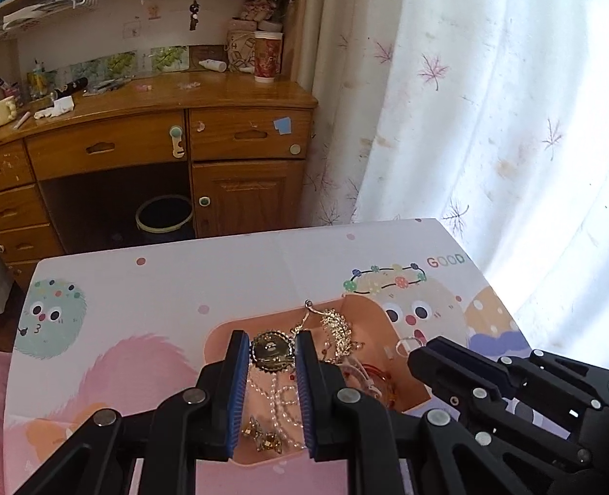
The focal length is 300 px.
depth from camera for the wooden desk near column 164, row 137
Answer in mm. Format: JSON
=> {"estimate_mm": 683}
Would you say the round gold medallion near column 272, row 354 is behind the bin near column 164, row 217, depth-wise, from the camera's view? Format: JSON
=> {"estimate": false}
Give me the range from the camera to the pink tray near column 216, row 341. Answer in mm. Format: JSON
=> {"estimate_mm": 247}
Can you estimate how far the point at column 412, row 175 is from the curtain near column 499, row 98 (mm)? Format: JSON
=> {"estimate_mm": 243}
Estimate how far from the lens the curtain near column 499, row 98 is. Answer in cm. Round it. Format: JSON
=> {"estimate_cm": 33}
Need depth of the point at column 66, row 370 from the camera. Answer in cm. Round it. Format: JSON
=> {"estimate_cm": 21}
